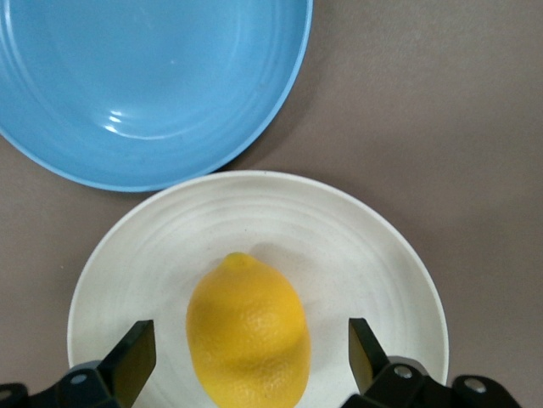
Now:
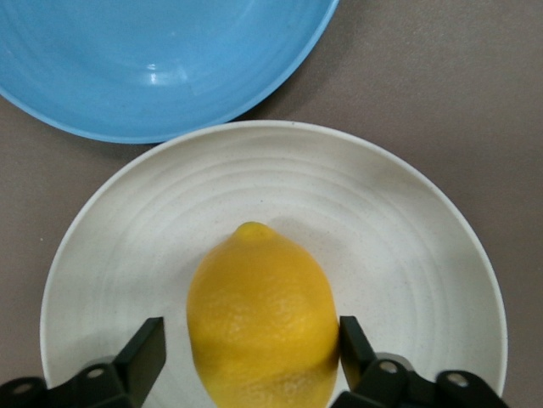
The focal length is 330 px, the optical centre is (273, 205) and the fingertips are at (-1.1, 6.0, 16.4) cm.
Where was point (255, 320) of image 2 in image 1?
[237, 335]
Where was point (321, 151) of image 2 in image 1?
[292, 190]
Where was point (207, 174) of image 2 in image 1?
[199, 210]
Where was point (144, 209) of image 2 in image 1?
[148, 241]
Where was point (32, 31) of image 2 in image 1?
[46, 96]
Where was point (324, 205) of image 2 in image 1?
[298, 231]
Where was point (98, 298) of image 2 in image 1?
[113, 314]
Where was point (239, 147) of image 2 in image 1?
[224, 188]
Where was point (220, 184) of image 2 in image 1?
[210, 218]
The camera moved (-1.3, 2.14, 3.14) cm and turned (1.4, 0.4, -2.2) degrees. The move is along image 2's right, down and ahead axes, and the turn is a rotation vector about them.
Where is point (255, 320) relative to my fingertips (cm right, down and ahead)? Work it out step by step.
Same point in image 1: (237, 335)
Lens distortion: small
Corrected for the turn = (237, 335) rotated by (-1.4, -0.4, 2.2) degrees = (229, 343)
Disparity in x = 229 − 255 = -26 px
Pixels from centre = 229 − 273 = -44 px
Depth = (focal length × move right − pixels from centre × move ahead) / disparity = (330 × (-1.3) − (-44) × 3.14) / (-26) = (-429 − (-138.16)) / (-26) = -290.84 / (-26) = 11.2 cm
Right of the camera = (x − centre x) × depth / focal length = (255 − 273) × 11.2 / 330 = -0.6 cm
Down from the camera = (y − centre y) × depth / focal length = (320 − 205) × 11.2 / 330 = 3.9 cm
Offset = (right, down, depth) − fingertips = (-0.6, 3.9, 11.2) − (-1.1, 6.0, 16.4) = (0.5, -2.1, -5.2) cm
Between the fingers? no
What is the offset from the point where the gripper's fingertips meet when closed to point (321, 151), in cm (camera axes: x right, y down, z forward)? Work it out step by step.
Same point in image 1: (292, 190)
Lens distortion: small
Corrected for the turn = (292, 190) rotated by (-1.4, -0.4, 2.2) degrees = (290, 199)
Disparity in y = 199 − 151 = 48 px
Pixels from centre = 199 − 205 = -6 px
Depth = (focal length × move down − pixels from centre × move ahead) / disparity = (330 × 2.14 − (-6) × 3.14) / 48 = (706.2 − (-18.84)) / 48 = 725.04 / 48 = 15.1 cm
Right of the camera = (x − centre x) × depth / focal length = (321 − 273) × 15.1 / 330 = 2.2 cm
Down from the camera = (y − centre y) × depth / focal length = (151 − 205) × 15.1 / 330 = -2.5 cm
Offset = (right, down, depth) − fingertips = (2.2, -2.5, 15.1) − (-1.1, 6.0, 16.4) = (3.3, -8.5, -1.3) cm
Between the fingers? no
